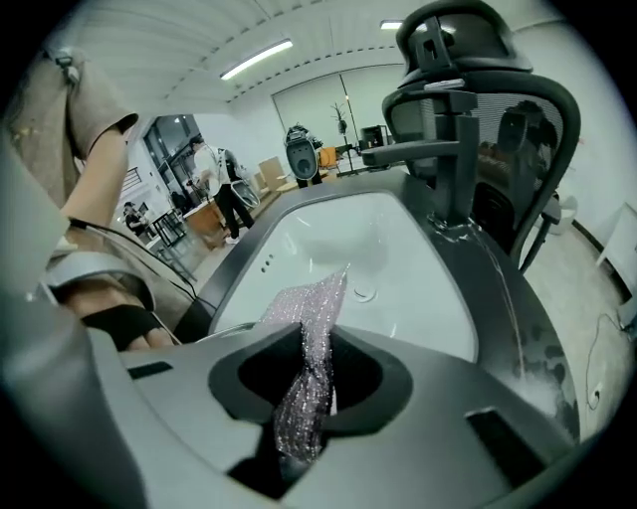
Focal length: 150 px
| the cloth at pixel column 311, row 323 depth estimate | 10 centimeters |
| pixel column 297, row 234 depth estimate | 41 centimeters |
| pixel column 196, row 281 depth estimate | 187 centimeters |
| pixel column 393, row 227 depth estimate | 30 centimeters |
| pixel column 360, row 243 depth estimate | 40 centimeters |
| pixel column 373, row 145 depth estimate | 282 centimeters |
